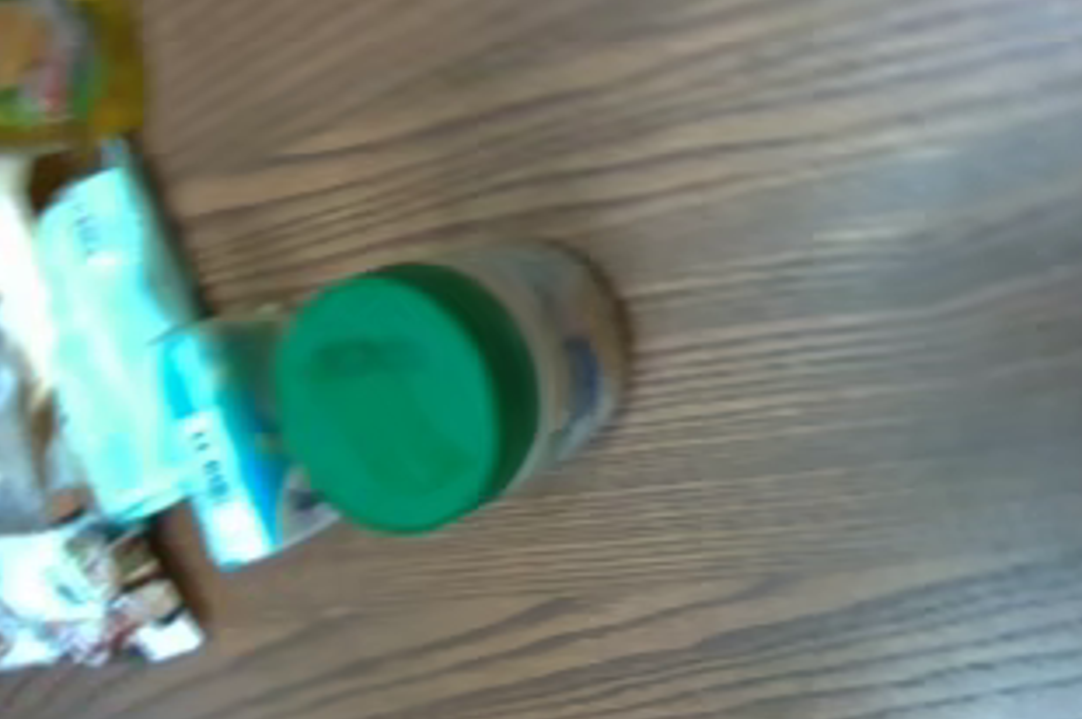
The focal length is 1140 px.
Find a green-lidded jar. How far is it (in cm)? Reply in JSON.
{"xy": [455, 361], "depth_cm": 26.6}
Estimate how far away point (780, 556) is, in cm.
33.6
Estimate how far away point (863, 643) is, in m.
0.331
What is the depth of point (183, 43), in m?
0.377
